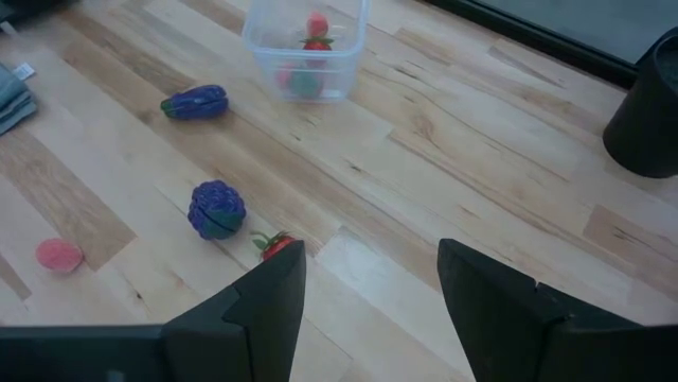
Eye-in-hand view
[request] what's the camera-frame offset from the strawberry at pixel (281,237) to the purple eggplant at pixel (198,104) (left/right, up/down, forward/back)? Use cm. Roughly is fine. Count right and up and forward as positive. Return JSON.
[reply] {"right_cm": -11, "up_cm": 14, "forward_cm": 8}
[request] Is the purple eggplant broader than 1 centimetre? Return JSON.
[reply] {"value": true}
